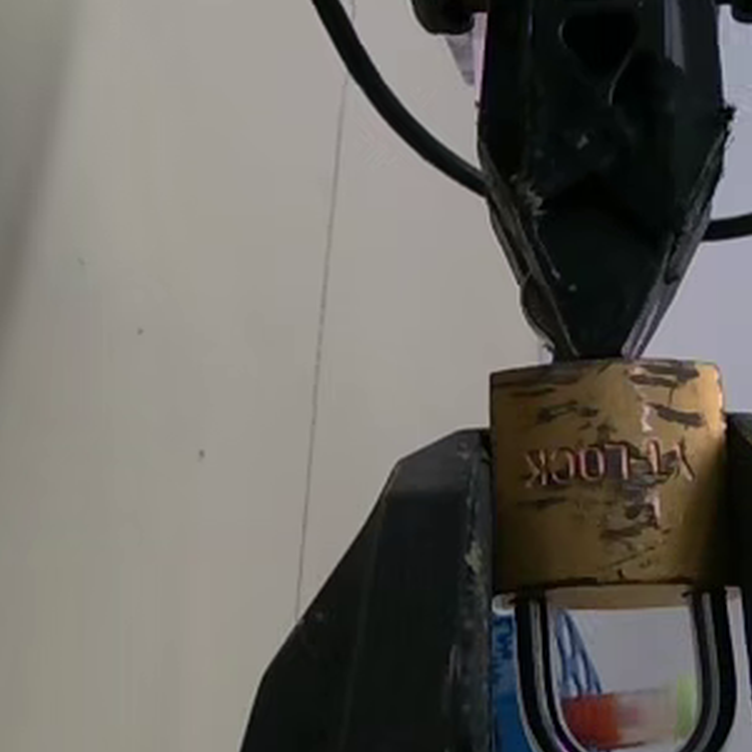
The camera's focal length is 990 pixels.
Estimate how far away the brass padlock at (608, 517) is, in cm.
9.8
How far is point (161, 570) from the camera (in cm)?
29.4
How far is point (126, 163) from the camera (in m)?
0.328
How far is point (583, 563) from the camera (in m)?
0.094
